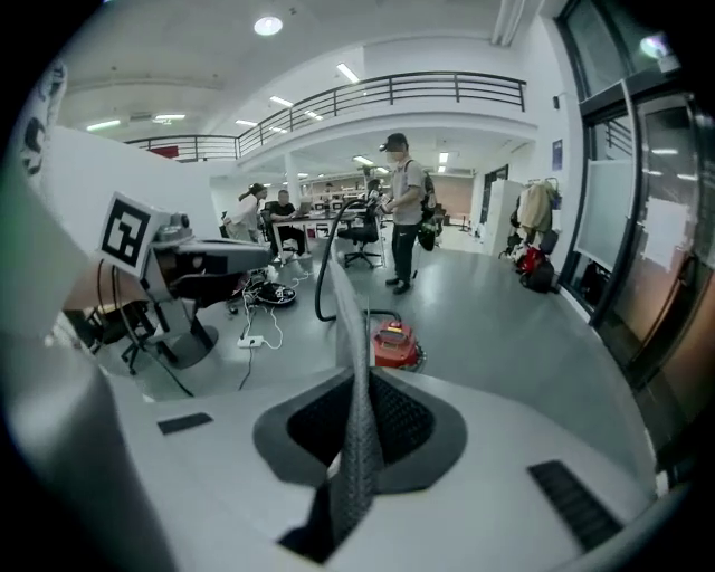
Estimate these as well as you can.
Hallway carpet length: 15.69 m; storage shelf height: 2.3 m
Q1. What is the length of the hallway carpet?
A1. 15.69 m

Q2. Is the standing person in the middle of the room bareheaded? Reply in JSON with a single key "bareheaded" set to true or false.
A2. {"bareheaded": false}

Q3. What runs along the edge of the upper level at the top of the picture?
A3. It is a dark metal railing with horizontal bars.

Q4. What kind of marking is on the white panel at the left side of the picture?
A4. It has a black and white square marker pattern, like a fiducial tag.

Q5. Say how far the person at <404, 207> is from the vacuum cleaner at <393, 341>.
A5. I get 124 centimetres.

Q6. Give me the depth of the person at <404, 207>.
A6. Somewhere near 145 centimetres.

